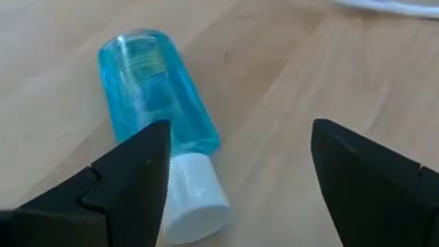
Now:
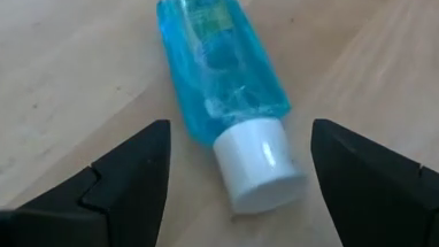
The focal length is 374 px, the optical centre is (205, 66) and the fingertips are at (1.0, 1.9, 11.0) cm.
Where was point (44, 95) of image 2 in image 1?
out of view
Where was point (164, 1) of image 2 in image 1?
[105, 50]
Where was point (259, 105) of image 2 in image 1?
[187, 141]
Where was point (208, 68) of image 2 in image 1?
[143, 110]
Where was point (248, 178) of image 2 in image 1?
[176, 210]
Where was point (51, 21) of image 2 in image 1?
[0, 76]
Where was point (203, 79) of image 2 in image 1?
[139, 120]
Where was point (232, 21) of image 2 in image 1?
[166, 65]
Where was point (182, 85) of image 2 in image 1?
[120, 127]
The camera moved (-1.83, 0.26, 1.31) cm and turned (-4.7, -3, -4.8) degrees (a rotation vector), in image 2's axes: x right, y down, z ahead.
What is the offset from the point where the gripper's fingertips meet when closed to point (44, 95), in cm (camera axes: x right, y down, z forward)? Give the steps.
Same point in image 1: out of view, so can't triangulate
Depth ~ 14.1 cm
Right of the camera = (x - centre x) * depth / focal length = (44 - 205) * 14.1 / 374 = -6.1 cm
Down from the camera = (y - centre y) * depth / focal length = (95 - 66) * 14.1 / 374 = 1.1 cm
Offset = (right, down, depth) - fingertips = (-6.1, 1.1, 14.1) - (1.0, 1.9, 11.0) = (-7.1, -0.8, 3.1) cm
Between the fingers? no
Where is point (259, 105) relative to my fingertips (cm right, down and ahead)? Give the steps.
Same point in image 1: (187, 141)
Lens distortion: small
Corrected for the turn = (187, 141) rotated by (4.7, 3, 4.8) degrees = (202, 109)
Disparity in x = 202 - 259 = -57 px
Pixels from centre = 202 - 205 = -3 px
Depth = (focal length * move right - pixels from centre * move ahead) / disparity = (374 * (-1.83) - (-3) * 1.31) / (-57) = (-684.42 - (-3.93)) / (-57) = -680.49 / (-57) = 11.9 cm
Right of the camera = (x - centre x) * depth / focal length = (259 - 205) * 11.9 / 374 = 1.7 cm
Down from the camera = (y - centre y) * depth / focal length = (105 - 66) * 11.9 / 374 = 1.2 cm
Offset = (right, down, depth) - fingertips = (1.7, 1.2, 11.9) - (1.0, 1.9, 11.0) = (0.7, -0.7, 0.9) cm
Between the fingers? maybe
